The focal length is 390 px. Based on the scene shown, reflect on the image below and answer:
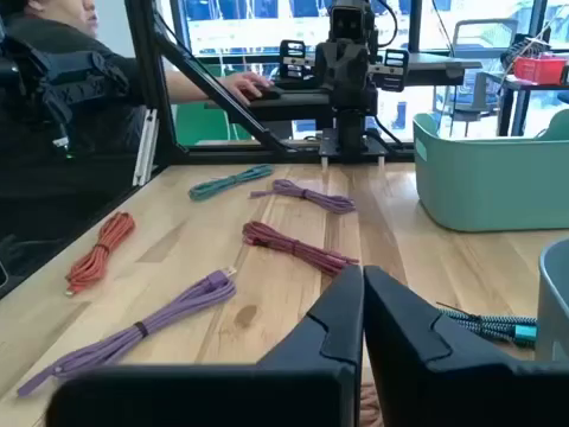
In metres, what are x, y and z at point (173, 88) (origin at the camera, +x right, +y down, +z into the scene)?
(-0.212, -0.243, 0.771)

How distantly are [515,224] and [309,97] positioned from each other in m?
0.72

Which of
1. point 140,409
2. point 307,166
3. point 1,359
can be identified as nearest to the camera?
point 140,409

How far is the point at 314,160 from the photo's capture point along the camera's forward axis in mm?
742

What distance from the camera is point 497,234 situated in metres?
0.45

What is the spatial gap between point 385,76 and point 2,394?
53.0 centimetres

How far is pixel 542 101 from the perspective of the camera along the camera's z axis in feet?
8.16

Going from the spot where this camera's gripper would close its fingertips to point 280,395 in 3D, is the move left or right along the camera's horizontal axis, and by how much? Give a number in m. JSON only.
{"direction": "left", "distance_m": 0.024}

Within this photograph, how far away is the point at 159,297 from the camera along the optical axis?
39.5 centimetres

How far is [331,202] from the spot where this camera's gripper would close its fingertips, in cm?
44.8

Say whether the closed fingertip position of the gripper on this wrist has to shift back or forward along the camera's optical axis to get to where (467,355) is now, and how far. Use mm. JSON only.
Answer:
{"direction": "back", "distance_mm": 51}

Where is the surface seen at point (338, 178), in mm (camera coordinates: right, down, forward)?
(95, -61, 659)

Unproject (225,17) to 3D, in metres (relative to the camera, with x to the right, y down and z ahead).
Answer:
(-0.461, -1.571, 3.124)

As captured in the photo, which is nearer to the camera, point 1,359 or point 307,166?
point 1,359

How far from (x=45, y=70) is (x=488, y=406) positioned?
80.5 cm

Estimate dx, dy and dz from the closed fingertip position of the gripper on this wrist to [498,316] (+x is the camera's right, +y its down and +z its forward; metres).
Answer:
(0.168, 0.074, 0.216)

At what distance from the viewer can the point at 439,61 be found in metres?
1.06

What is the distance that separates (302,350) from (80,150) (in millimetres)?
898

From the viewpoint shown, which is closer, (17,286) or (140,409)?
(140,409)

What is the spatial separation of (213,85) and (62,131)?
316 mm

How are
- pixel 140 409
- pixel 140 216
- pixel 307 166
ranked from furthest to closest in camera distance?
pixel 307 166
pixel 140 216
pixel 140 409

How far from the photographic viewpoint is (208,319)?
357 mm

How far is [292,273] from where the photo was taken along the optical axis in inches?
16.20

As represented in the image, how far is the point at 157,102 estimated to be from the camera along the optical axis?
0.73m

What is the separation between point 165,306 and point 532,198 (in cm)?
41.5

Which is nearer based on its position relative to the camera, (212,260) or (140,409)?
(140,409)

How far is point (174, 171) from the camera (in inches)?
29.25
